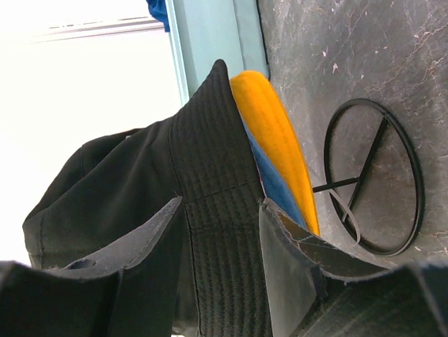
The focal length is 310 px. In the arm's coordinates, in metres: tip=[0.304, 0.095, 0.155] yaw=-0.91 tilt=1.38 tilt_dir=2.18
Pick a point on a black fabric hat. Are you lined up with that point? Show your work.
Black fabric hat: at (194, 155)
Going straight down, the gripper lands: right of the picture
Error right in the picture ≈ -0.047 m
Error up in the picture ≈ -0.010 m
Picture right, in the arm's axes = (cos(yaw), sin(yaw)) = (cos(-0.91), sin(-0.91)) = (0.614, -0.790)
Picture up, in the arm's axes = (-sin(yaw), cos(yaw)) = (0.790, 0.614)
Move = error right × picture right + error up × picture up = -0.047 × (0.614, -0.790) + (-0.010) × (0.790, 0.614) = (-0.037, 0.031) m
Goal = tip + move = (0.304, 0.095) + (-0.037, 0.031) = (0.267, 0.126) m
Distance to move = √((-0.037)² + 0.031²) = 0.048 m
Lined up (within 0.02 m)? 0.048 ≥ 0.02, so no
